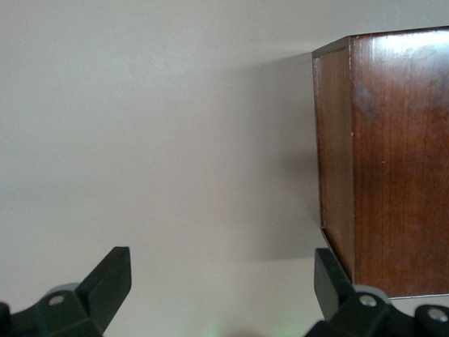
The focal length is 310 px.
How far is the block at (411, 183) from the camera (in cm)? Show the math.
True span: about 33.9 cm
Edge pixels: (404, 31), (417, 294)
Span in pixels = sqrt((417 - 404)^2 + (294 - 31)^2) = 263 px
Depth = focal length * true span / span in pixels = 310 * 33.9 / 263 = 40.0 cm
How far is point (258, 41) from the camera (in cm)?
55.9
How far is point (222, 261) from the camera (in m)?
0.647
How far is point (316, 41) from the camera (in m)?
0.556
